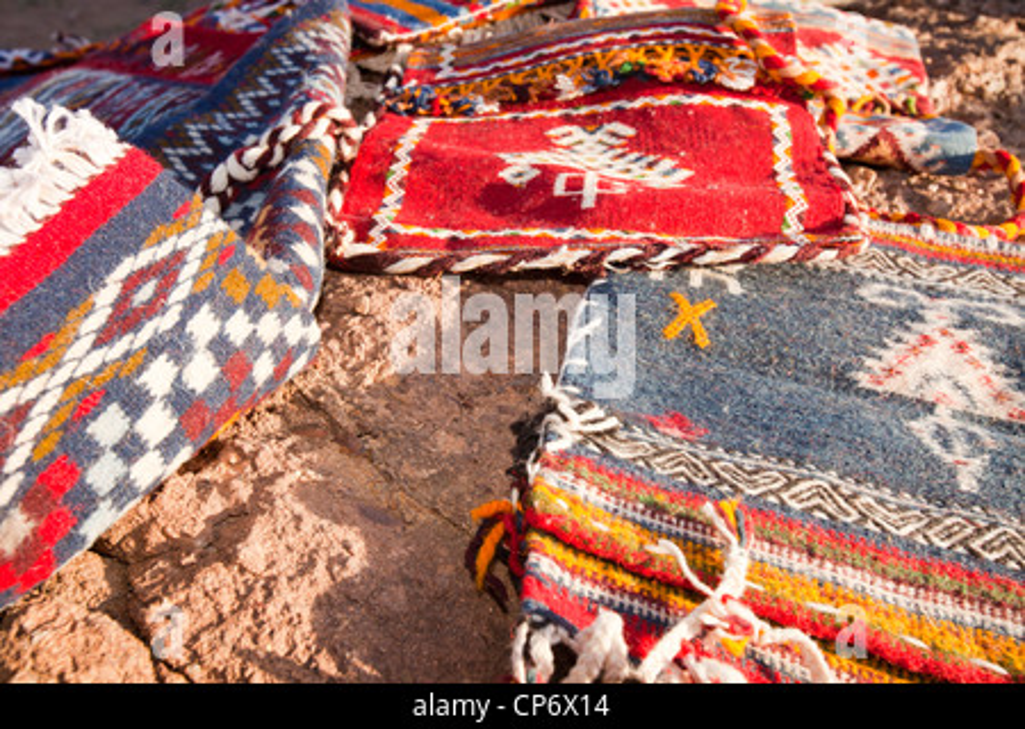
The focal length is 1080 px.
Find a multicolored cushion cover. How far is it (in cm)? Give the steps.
Location: (593, 158)
Endpoints: (351, 171), (834, 158)
Size in the image = √((834 − 351)² + (171 − 158)²) = 483 px
Actual size ≈ 32.0 cm
Distance = focal length × actual size ÷ size in the image = 1080 × 32.0 ÷ 483 = 71.6 cm
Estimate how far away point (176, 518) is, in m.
0.558
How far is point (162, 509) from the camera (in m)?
0.561
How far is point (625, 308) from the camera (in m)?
0.639
